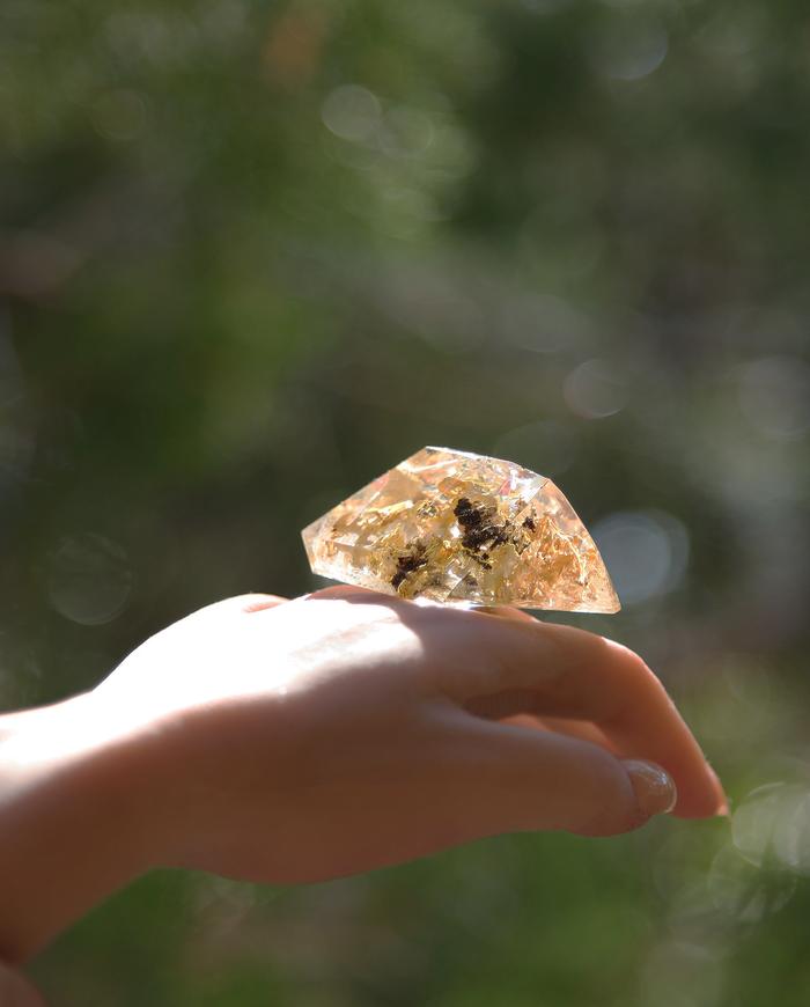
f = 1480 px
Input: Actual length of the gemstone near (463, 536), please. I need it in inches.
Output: 2.6 in
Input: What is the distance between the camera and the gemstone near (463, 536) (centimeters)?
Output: 32.7 cm
